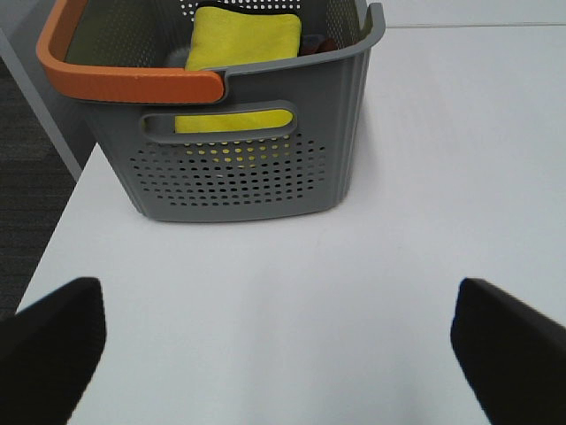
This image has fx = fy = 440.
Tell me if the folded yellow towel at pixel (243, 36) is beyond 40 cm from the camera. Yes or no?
yes
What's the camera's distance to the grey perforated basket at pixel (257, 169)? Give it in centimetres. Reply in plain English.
Close to 37.0 cm.
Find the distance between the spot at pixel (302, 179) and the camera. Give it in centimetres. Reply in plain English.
38.5 cm, roughly.
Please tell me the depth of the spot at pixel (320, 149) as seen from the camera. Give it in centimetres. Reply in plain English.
35.5 cm, roughly.
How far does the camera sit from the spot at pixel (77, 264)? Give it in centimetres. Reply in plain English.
The spot at pixel (77, 264) sits about 42.2 cm away.
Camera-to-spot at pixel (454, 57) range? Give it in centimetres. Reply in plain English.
About 57.9 cm.
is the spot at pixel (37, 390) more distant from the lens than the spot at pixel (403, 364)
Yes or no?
no
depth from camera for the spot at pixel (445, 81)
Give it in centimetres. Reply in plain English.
The camera is 54.8 cm from the spot at pixel (445, 81).
